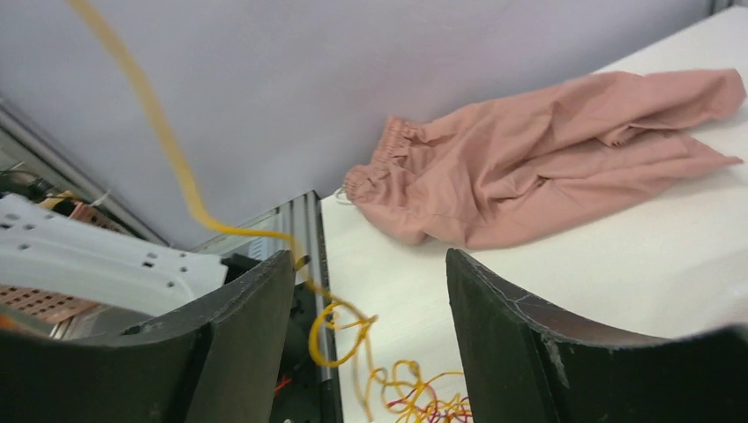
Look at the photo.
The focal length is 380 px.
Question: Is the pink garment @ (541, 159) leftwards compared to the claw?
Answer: Nope.

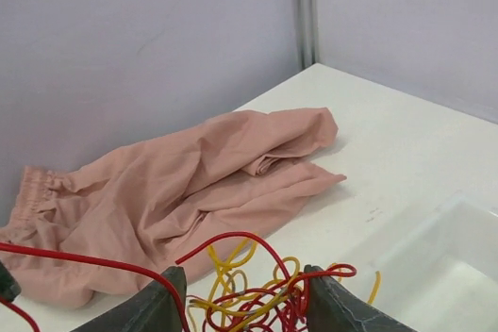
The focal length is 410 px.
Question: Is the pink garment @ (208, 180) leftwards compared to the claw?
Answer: Yep.

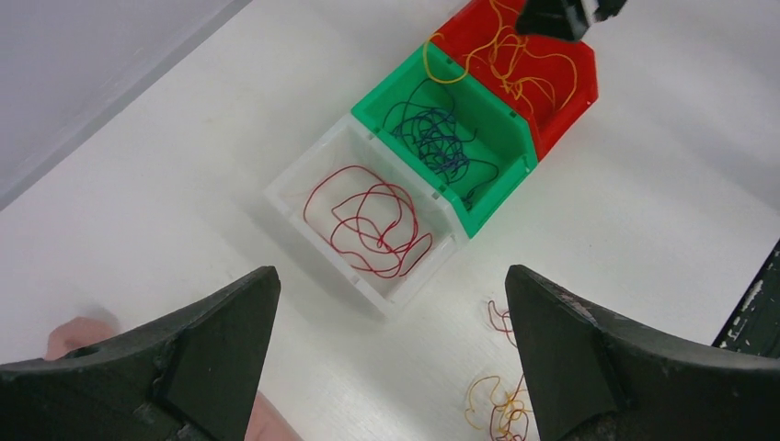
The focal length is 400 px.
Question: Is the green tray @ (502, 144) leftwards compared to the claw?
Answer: Nope.

